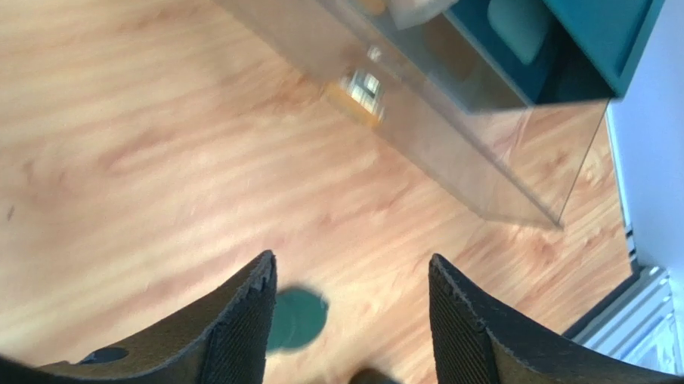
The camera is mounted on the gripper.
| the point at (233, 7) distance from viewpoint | 35.2cm. |
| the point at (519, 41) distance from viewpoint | 39.2cm. |
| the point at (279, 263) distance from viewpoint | 38.8cm. |
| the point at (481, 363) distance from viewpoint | 8.5cm. |
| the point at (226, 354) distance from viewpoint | 9.1cm. |
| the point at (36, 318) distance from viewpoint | 30.5cm. |
